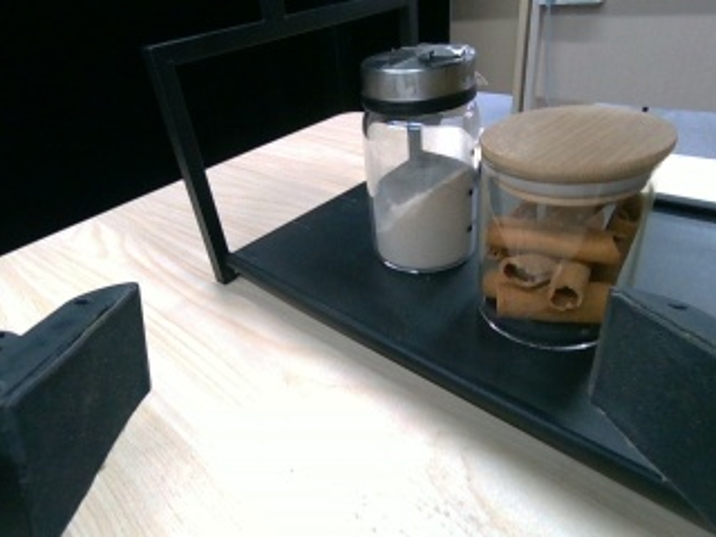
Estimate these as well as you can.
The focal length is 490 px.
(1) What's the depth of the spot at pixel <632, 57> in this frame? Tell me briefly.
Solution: 1435 mm from the camera.
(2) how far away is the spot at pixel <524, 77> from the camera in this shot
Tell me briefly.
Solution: The camera is 1624 mm from the spot at pixel <524, 77>.
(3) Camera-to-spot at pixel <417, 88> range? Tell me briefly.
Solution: Somewhere near 215 mm.
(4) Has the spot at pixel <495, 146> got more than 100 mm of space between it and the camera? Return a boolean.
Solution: True
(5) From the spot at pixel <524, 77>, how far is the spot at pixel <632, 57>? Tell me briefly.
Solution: I'd say 302 mm.
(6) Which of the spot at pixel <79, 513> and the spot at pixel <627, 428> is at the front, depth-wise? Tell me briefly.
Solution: It looks like the spot at pixel <627, 428> is nearer.
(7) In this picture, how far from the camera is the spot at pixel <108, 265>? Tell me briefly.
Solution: 330 mm or so.
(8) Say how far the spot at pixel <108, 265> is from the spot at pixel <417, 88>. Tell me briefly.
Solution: Roughly 244 mm.
